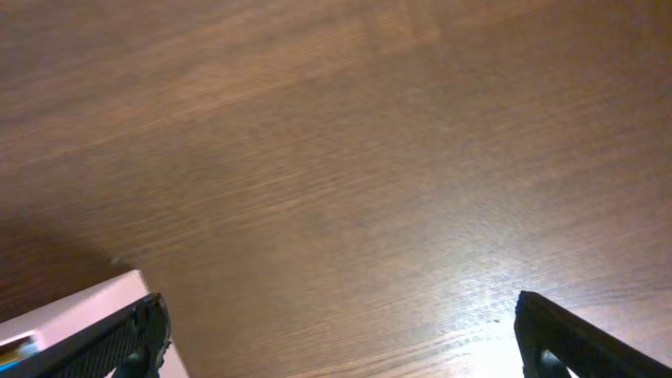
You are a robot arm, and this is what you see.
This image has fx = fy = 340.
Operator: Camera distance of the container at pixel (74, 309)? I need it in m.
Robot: 0.217 meters from the camera.
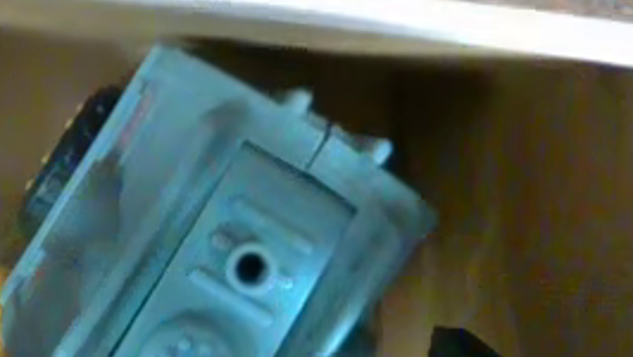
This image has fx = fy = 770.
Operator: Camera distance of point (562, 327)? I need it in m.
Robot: 0.107 meters from the camera.
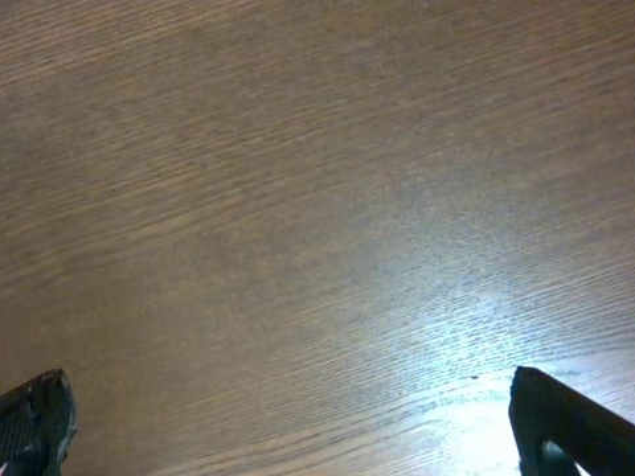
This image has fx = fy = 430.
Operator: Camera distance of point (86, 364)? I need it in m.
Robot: 0.242 meters from the camera.
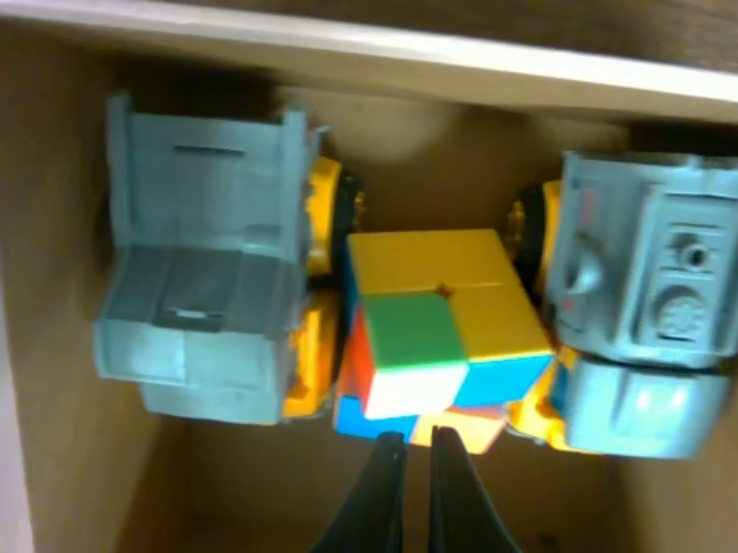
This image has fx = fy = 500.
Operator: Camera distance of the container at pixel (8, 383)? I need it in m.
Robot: 0.111 meters from the camera.
